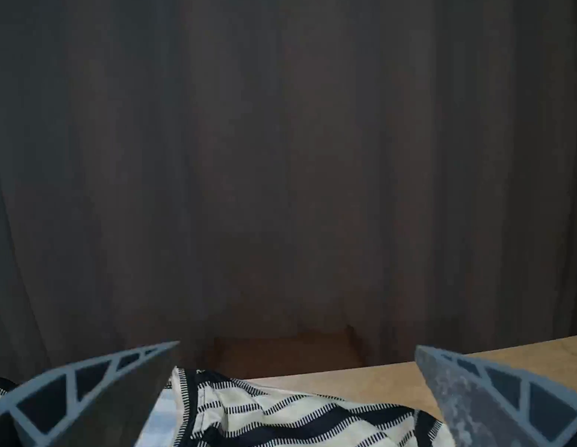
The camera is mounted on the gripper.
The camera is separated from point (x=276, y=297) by 93.0 centimetres.
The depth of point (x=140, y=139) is 81.1 centimetres.
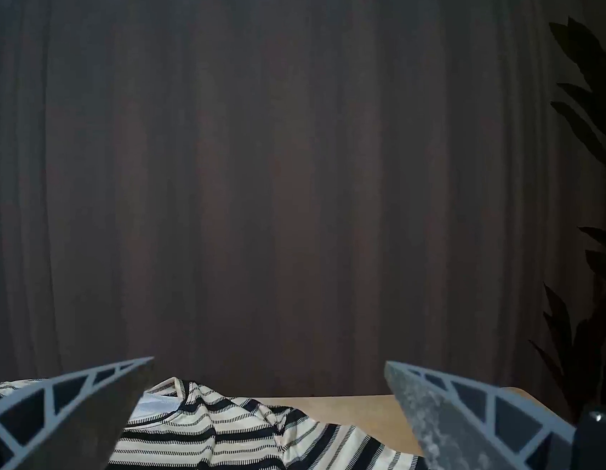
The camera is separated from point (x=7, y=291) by 95.3 centimetres.
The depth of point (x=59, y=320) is 97.9 centimetres.
